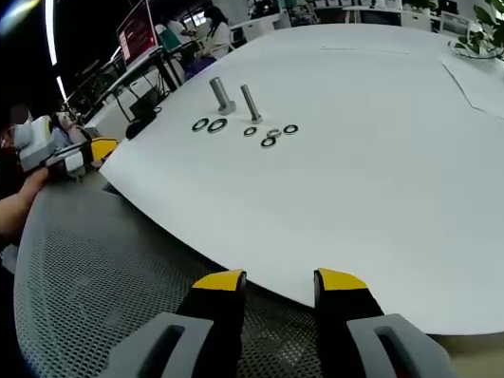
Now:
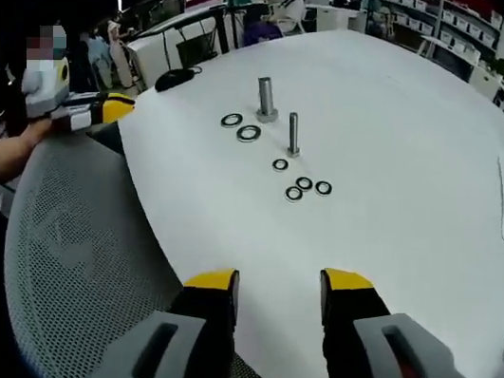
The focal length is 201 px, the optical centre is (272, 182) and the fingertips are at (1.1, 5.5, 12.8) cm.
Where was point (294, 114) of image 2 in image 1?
[245, 86]
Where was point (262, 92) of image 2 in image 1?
[216, 91]
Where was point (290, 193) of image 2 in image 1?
[265, 143]
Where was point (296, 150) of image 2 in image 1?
[258, 116]
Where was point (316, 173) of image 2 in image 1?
[281, 124]
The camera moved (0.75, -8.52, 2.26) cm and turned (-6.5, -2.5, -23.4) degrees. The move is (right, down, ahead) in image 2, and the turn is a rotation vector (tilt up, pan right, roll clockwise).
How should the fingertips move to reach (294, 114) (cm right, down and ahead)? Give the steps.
Same point in image 1: (245, 86)
Lens distortion: too large to triangulate
Depth by eye: about 20.7 cm
Right of the camera: about 2.4 cm
Down from the camera: about -7.3 cm
From the fingertips = (right, down, depth) - fingertips = (2.4, -7.3, 20.7) - (1.1, 5.5, 12.8) = (1.3, -12.8, 7.9) cm
Between the fingers? no
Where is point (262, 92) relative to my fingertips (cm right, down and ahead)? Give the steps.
Same point in image 1: (216, 91)
Lens distortion: too large to triangulate
Depth by eye: about 26.3 cm
Right of the camera: about -1.4 cm
Down from the camera: about -12.7 cm
From the fingertips = (right, down, depth) - fingertips = (-1.4, -12.7, 26.3) - (1.1, 5.5, 12.8) = (-2.5, -18.2, 13.5) cm
Between the fingers? no
